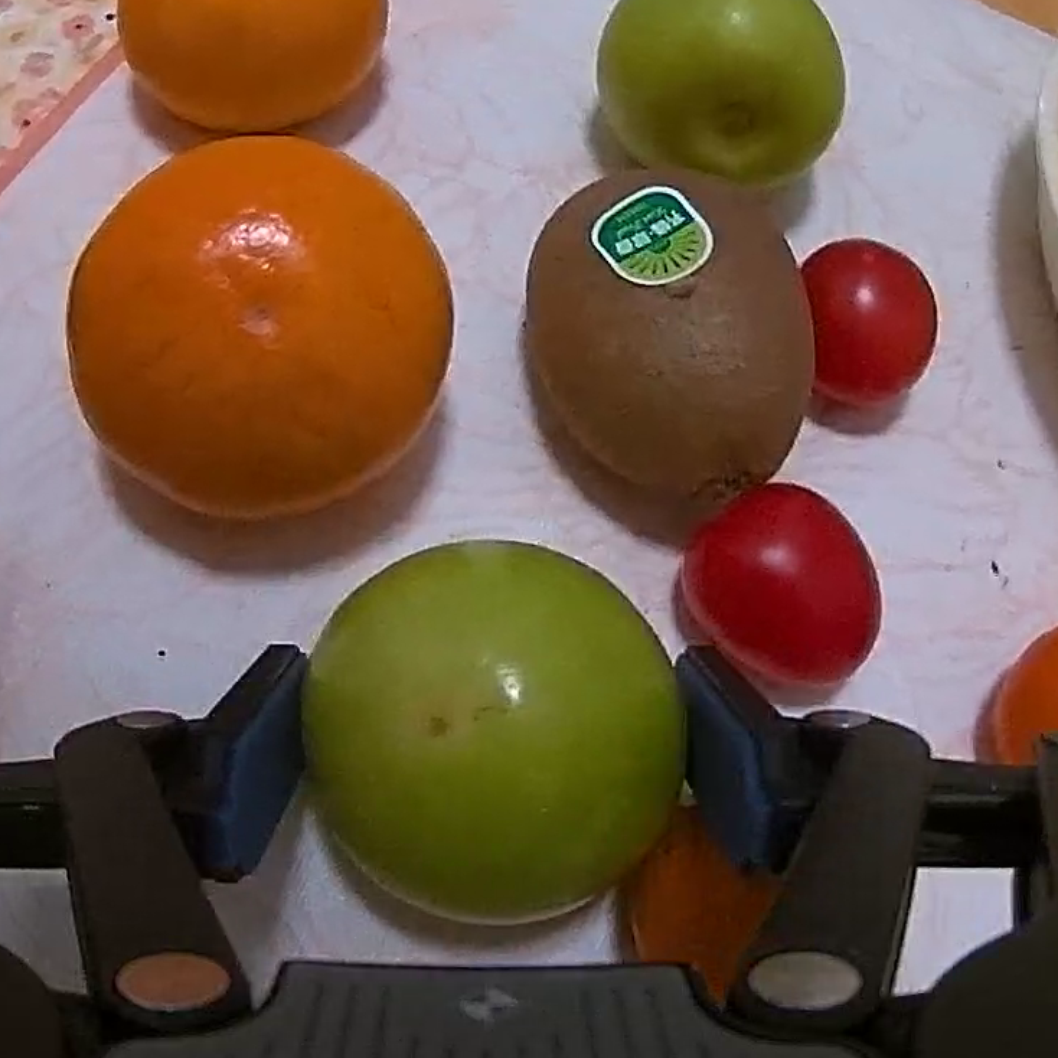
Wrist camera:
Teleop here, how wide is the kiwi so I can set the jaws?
0.050 meters
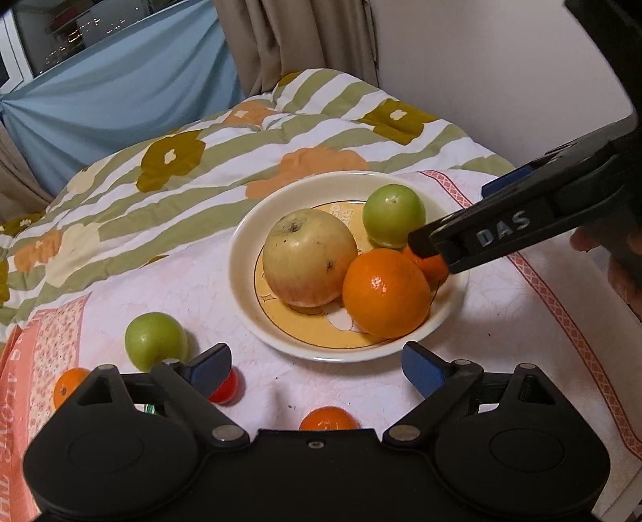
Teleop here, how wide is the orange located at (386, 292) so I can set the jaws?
0.060 meters
